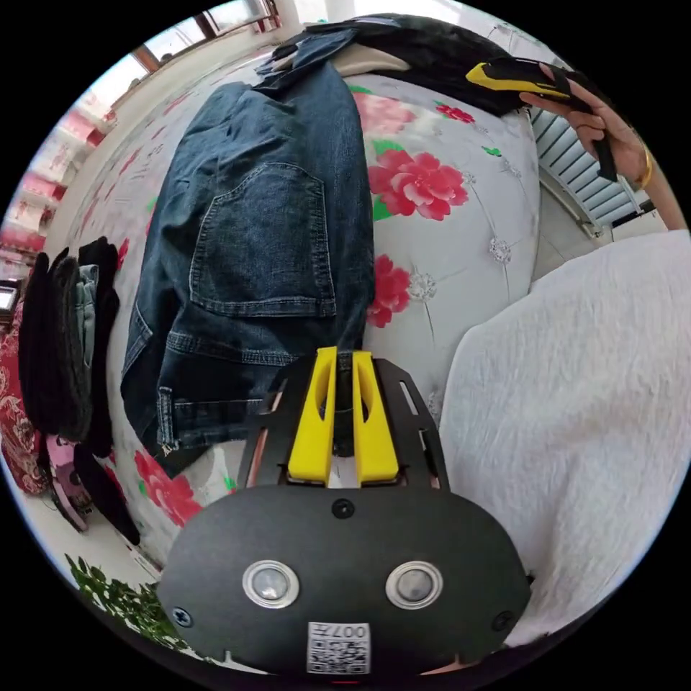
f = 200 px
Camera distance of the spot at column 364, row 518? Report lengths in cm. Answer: 4.3
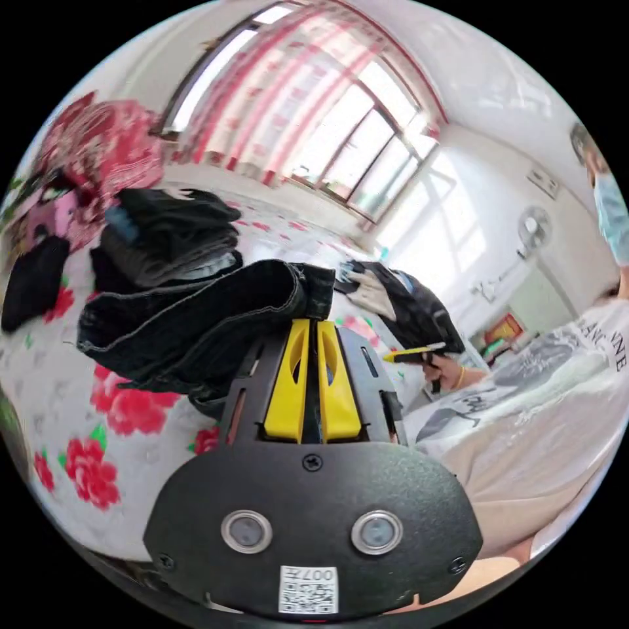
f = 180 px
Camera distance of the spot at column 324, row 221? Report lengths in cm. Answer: 230.3
